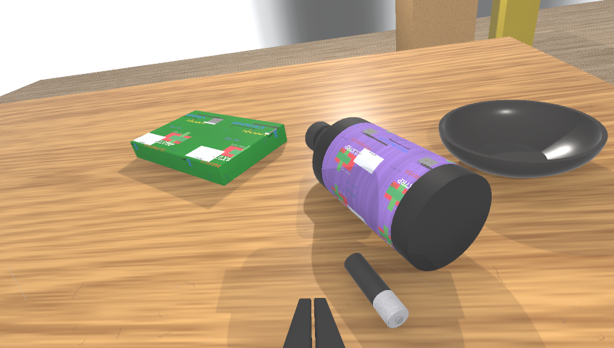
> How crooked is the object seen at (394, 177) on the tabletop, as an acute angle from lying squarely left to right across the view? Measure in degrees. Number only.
63
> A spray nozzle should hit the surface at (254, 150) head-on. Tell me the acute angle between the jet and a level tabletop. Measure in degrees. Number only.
0
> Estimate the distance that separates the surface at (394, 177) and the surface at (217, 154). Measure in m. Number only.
0.215
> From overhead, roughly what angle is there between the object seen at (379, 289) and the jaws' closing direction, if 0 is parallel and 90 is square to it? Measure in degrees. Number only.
67
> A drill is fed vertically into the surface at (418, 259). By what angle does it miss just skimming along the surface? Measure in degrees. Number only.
0
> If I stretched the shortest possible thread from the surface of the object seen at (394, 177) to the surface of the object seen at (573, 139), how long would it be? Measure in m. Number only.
0.041
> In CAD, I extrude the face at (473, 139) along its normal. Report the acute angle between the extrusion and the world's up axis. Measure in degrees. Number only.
30
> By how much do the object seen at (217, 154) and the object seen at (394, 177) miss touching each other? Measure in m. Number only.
0.067
